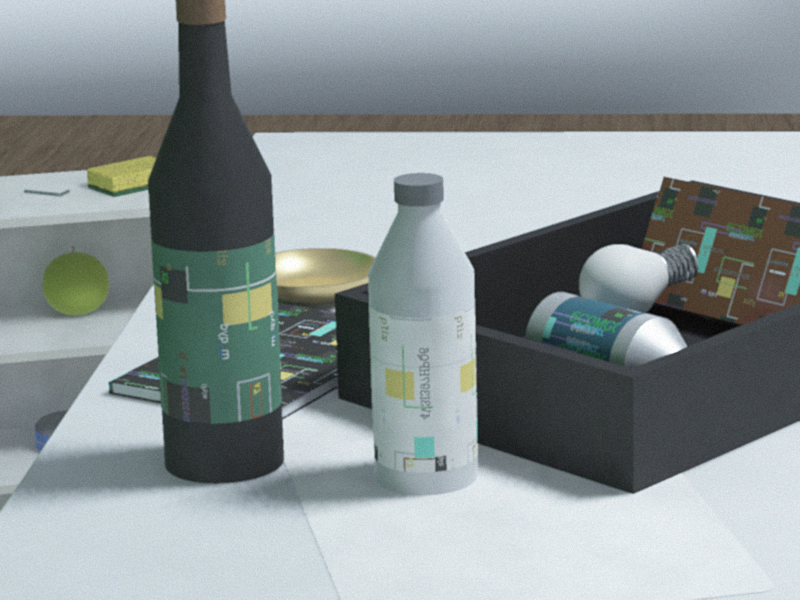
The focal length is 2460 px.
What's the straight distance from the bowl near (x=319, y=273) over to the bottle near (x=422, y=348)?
0.47 m
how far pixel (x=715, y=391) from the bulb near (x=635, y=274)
0.16 m
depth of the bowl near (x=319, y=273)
1.92 m
